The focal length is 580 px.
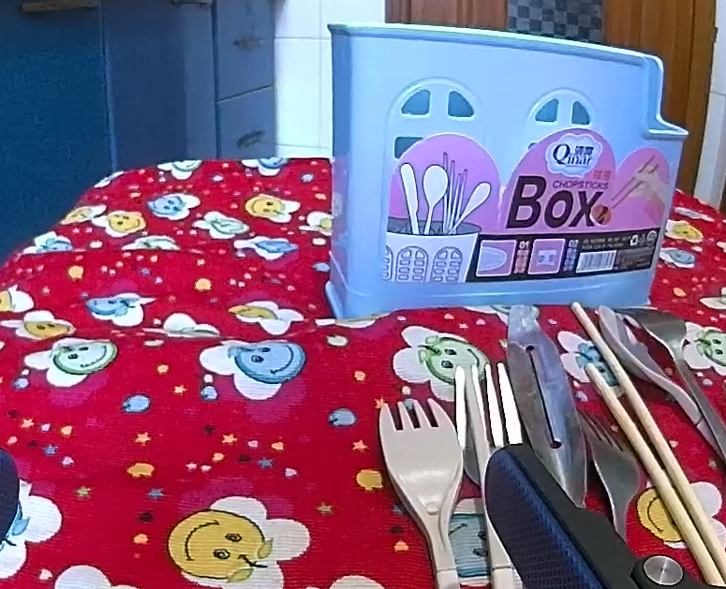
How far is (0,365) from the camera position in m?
0.203

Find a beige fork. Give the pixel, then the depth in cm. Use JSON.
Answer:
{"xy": [423, 477], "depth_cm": 17.5}

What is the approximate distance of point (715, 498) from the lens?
0.172 meters

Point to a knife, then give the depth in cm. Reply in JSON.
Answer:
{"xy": [545, 392], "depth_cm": 21.5}

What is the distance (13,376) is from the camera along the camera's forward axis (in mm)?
197

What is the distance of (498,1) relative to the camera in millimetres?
1273

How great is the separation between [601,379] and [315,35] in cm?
139.4

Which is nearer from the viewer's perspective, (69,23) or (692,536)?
(692,536)

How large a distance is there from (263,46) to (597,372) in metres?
1.328

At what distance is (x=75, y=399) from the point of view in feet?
0.633

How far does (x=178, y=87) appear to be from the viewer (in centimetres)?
95.1

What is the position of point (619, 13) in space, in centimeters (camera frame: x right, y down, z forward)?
(67.7, -68.6, 123.4)

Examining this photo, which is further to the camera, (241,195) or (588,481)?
(241,195)

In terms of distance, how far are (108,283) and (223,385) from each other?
0.454ft

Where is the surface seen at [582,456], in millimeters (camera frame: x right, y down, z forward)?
(77, 54, 183)

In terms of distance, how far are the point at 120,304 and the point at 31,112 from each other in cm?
47.5

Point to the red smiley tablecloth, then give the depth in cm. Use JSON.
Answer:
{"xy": [175, 439], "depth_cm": 18.8}

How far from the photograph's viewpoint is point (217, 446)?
0.619ft

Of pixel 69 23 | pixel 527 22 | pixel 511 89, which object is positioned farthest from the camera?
pixel 527 22

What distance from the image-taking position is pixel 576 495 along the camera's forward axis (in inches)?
6.66
